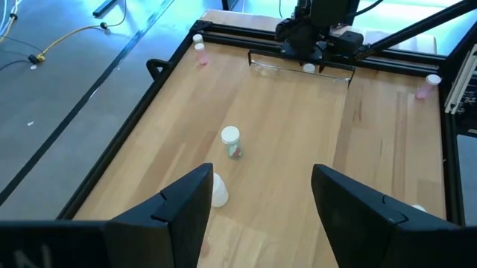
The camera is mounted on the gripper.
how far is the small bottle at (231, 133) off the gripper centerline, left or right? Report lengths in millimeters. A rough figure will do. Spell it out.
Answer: Left: twenty-four millimetres
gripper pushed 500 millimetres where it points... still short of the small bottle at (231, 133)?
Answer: No
